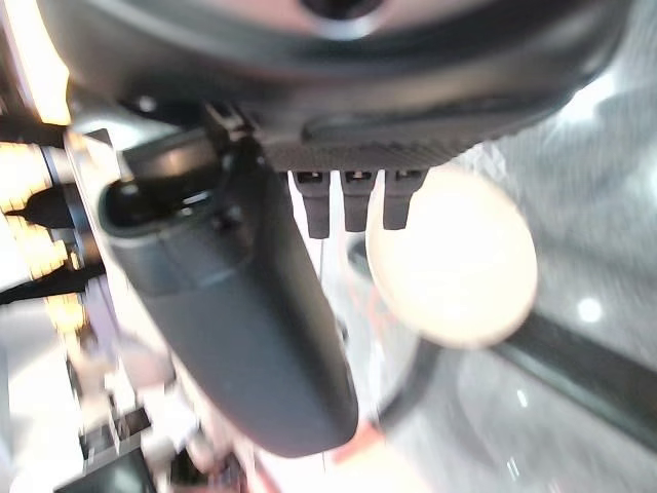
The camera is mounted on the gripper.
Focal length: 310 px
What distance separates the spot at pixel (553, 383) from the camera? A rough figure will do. 27 centimeters or so.
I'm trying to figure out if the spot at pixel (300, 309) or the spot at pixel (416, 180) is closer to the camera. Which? The spot at pixel (300, 309) sits closer.
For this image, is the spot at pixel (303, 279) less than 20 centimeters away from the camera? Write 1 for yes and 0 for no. 1
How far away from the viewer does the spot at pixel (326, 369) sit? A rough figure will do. Approximately 7 centimeters.
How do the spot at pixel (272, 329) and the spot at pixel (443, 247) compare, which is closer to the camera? That would be the spot at pixel (272, 329).
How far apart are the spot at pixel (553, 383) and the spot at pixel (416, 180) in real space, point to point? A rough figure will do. Best guess: 26 centimeters.
